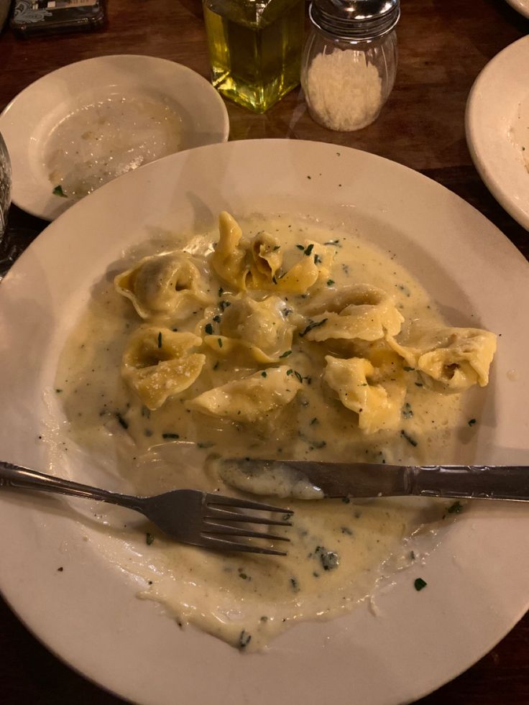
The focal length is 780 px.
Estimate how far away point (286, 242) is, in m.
0.463
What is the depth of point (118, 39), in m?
0.585
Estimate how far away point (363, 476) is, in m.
0.386
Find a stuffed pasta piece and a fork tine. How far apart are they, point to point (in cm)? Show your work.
Stuffed pasta piece: pixel (249, 395), depth ~ 40.4 cm
Fork tine: pixel (243, 504), depth ~ 37.8 cm
Offset in the image plane ~ 5.1 cm
Depth offset = 40.4 - 37.8 = 2.6 cm
Distance = sqrt(offset in the image plane**2 + depth offset**2) = sqrt(5.1**2 + 2.6**2) = 5.7 cm
